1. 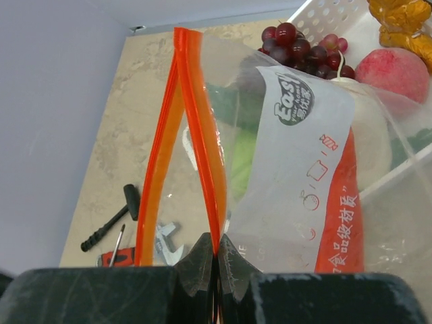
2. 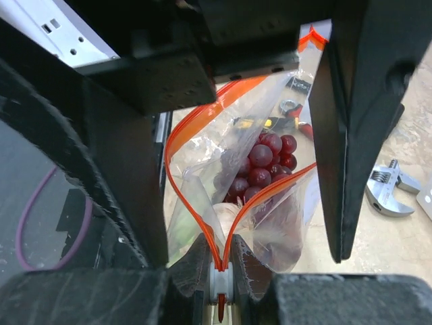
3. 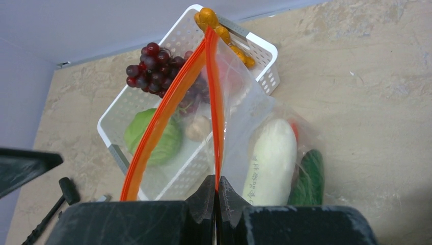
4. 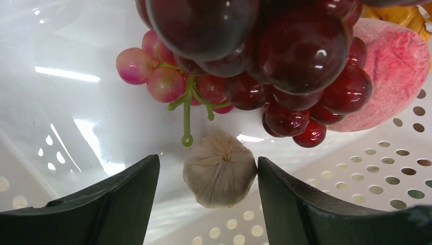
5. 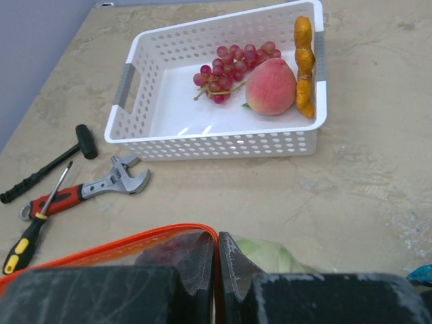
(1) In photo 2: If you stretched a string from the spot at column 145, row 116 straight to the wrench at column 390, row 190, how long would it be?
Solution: About 0.351 m.
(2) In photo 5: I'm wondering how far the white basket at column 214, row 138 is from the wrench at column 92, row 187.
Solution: About 0.239 m.
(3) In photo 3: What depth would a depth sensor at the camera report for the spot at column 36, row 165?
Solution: About 0.204 m.
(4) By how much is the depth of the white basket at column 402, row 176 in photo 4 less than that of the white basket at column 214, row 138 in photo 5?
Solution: 0.210 m.
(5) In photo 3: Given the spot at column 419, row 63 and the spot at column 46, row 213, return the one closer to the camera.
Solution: The spot at column 419, row 63.
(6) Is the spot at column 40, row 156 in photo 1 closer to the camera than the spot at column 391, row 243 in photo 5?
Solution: No.
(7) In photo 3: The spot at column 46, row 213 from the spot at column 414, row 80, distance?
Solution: About 0.785 m.
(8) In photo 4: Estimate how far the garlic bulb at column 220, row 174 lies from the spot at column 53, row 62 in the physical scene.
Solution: About 0.117 m.
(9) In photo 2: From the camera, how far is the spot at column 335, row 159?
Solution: About 0.096 m.
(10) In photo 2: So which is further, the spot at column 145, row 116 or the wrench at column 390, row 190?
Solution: The wrench at column 390, row 190.
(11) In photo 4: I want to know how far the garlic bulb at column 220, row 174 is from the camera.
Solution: About 0.131 m.
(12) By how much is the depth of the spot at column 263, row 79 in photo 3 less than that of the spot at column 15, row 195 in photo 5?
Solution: 0.219 m.
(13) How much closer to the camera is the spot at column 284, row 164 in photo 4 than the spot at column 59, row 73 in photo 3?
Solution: 0.494 m.
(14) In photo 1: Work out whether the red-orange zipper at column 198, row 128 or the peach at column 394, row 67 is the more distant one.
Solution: The peach.
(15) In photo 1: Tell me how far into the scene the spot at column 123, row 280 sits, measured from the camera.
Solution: About 0.033 m.
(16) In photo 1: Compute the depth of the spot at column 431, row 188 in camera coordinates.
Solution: About 0.275 m.
